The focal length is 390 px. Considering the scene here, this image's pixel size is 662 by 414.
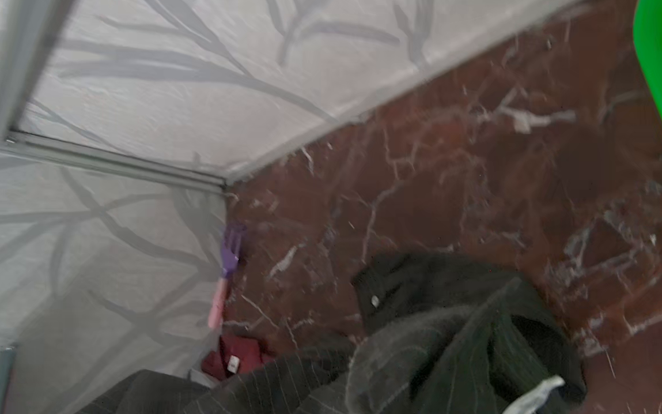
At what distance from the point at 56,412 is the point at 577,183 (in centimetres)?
86.9

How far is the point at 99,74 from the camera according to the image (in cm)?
59.7

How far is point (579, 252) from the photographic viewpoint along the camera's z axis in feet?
1.12

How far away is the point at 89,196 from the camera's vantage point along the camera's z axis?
2.676ft

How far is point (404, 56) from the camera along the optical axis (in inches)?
21.14

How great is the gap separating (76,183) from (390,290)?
0.65 metres

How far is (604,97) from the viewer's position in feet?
1.14

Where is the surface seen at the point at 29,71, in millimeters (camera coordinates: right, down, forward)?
(-371, -158, 545)

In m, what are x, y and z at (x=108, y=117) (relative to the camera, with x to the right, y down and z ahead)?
(-0.367, -0.139, 0.712)

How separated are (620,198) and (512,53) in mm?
196

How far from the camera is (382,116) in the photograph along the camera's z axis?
1.878ft

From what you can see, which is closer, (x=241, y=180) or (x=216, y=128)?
(x=216, y=128)

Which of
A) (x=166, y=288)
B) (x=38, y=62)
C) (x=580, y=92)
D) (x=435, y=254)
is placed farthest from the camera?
(x=166, y=288)

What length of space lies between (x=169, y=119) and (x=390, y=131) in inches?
15.68

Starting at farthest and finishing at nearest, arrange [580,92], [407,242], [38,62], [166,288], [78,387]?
[166,288], [78,387], [38,62], [407,242], [580,92]

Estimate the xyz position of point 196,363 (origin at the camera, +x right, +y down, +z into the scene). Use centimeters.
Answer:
(-28.3, 31.8, 88.0)

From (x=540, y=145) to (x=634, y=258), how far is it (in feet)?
0.45

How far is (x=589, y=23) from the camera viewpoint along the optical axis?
0.37 m

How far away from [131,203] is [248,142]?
0.28 meters

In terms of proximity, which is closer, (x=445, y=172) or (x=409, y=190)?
(x=445, y=172)

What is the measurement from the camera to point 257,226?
79.5 cm

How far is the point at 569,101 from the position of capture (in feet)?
1.22

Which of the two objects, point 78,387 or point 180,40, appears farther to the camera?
point 78,387
